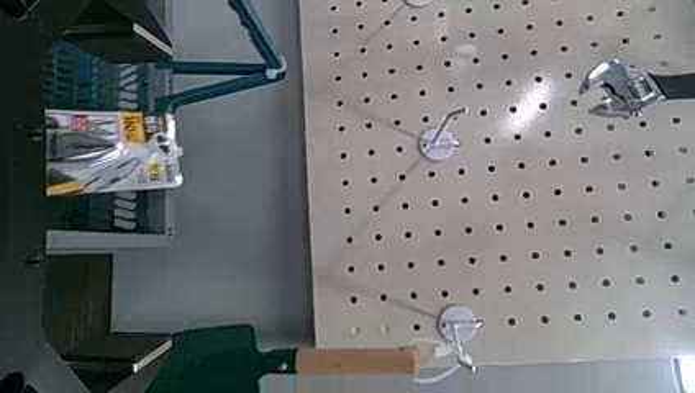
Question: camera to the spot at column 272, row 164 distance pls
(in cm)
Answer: Approx. 41.5 centimetres.

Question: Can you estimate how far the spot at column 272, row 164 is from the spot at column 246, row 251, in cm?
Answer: Approx. 10.5 centimetres.

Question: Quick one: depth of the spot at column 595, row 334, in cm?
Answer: Approx. 31.3 centimetres.

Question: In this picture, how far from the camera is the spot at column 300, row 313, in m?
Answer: Approx. 0.386 metres.

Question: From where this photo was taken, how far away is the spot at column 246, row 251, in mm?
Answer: Approx. 404 millimetres.

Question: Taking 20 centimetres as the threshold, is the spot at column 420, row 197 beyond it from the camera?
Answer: Yes.

